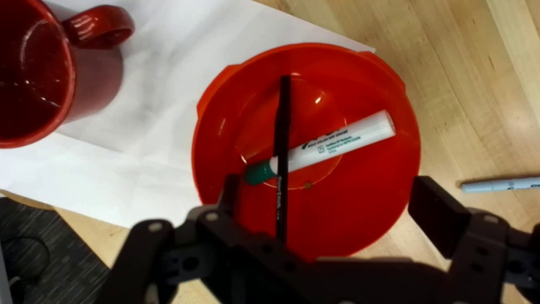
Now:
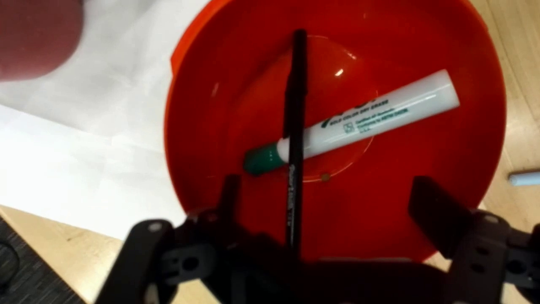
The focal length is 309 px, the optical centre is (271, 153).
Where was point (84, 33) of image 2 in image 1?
[123, 81]
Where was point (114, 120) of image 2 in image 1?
[145, 145]
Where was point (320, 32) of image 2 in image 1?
[300, 77]
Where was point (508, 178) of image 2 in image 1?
[460, 186]
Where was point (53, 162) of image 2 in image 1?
[100, 177]
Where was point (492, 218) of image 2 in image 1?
on the gripper
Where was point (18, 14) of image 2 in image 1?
[87, 84]
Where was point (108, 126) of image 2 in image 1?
[141, 149]
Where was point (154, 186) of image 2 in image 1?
[175, 194]
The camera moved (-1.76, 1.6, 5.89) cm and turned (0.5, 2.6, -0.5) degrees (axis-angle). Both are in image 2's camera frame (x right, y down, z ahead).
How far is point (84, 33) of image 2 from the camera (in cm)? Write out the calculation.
In image 1: (123, 81)
Lens distortion: small
Without the rotation = (123, 81) rotated by (-0.5, -2.6, 0.5) degrees = (106, 81)
Shift in y = 81 - 33 = 48 px
Pixels from centre = 81 - 153 = -72 px
Depth = (focal length × move down - pixels from centre × move ahead) / shift = (309 × 1.6 - (-72) × 5.89) / 48 = (494.4 - (-424.08)) / 48 = 918.48 / 48 = 19.1 cm
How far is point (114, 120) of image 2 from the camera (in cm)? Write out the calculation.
In image 1: (145, 145)
Lens distortion: small
Without the rotation = (145, 145) rotated by (-0.5, -2.6, 0.5) degrees = (128, 146)
Shift in y = 146 - 120 = 26 px
Pixels from centre = 146 - 153 = -7 px
Depth = (focal length × move down - pixels from centre × move ahead) / shift = (309 × 1.6 - (-7) × 5.89) / 26 = (494.4 - (-41.23)) / 26 = 535.63 / 26 = 20.6 cm
